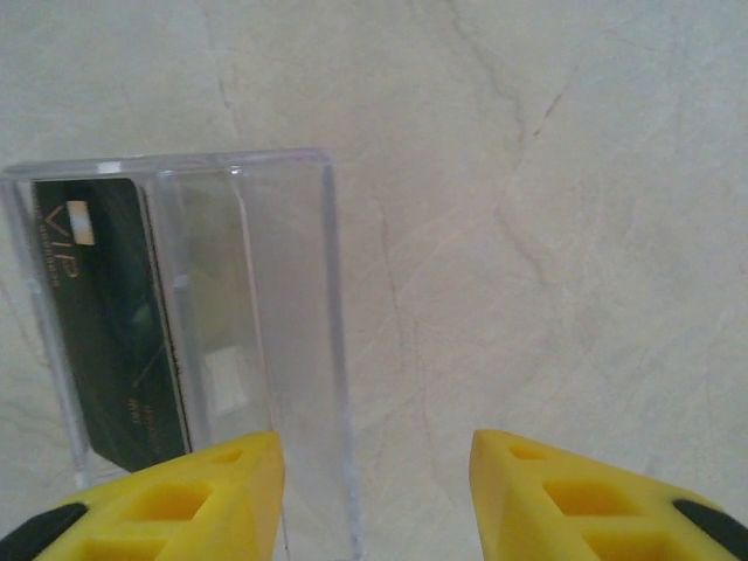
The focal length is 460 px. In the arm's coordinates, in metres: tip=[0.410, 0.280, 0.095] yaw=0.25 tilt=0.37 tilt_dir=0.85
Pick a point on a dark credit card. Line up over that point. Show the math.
Dark credit card: at (91, 222)
Where the gripper would land: (308, 329)
Offset right in the picture ~ -0.056 m
Offset up in the picture ~ 0.045 m
Picture right, in the arm's axes = (cos(yaw), sin(yaw)) = (cos(0.25), sin(0.25)) = (0.969, 0.247)
Picture up, in the arm's axes = (-sin(yaw), cos(yaw)) = (-0.247, 0.969)
Move = offset right * picture right + offset up * picture up = -0.056 * (0.969, 0.247) + 0.045 * (-0.247, 0.969) = (-0.065, 0.030) m
Target = tip + move = (0.410, 0.280) + (-0.065, 0.030) = (0.345, 0.310) m
Distance to move = sqrt((-0.065)**2 + 0.030**2) = 0.072 m
Lined up before the move (within 0.02 m)? 0.072 >= 0.02, so no
